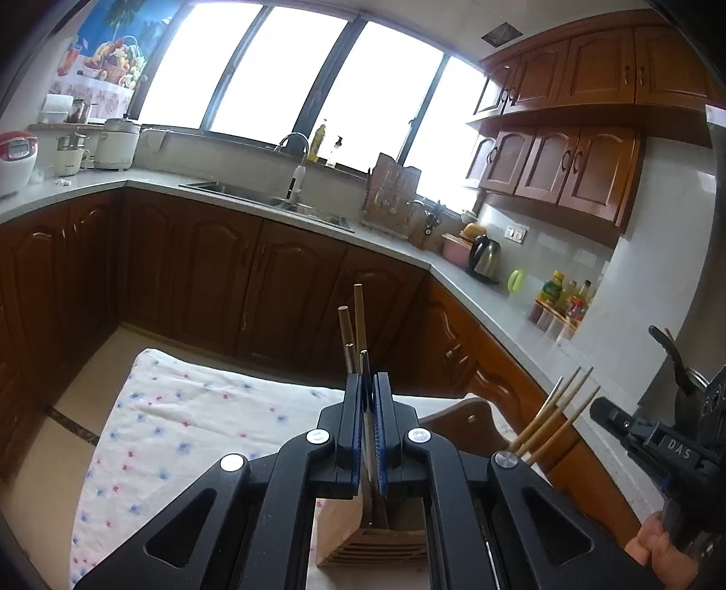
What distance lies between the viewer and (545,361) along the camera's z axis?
0.58 meters

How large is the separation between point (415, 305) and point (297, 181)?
857 mm

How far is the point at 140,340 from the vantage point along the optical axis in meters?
1.06

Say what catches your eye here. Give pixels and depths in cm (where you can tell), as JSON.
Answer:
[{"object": "white floral cloth", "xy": [181, 417], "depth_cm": 24.6}, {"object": "slatted wooden holder", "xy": [363, 540], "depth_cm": 12.7}, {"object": "sink", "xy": [267, 199]}, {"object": "grey counter", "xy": [499, 313]}, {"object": "kettle", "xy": [485, 256], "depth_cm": 132.2}]

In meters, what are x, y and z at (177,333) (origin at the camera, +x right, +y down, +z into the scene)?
(-0.919, 0.109, 1.125)

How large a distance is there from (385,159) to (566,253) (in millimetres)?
1049

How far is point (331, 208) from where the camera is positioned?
151.3cm

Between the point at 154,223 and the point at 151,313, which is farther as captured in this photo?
the point at 151,313

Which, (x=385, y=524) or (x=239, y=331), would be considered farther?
(x=239, y=331)

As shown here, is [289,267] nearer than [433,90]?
Yes

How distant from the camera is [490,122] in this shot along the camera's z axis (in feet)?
4.02

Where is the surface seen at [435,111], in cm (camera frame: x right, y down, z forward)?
(45.9, -134.4, 149.6)

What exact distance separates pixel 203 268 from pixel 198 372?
2.857 feet

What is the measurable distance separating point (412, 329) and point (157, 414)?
41.63 inches

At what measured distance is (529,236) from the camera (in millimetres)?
1344

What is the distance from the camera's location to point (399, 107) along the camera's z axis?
57.52 inches

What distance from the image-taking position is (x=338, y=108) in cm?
140.6

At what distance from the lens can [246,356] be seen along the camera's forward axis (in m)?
1.25
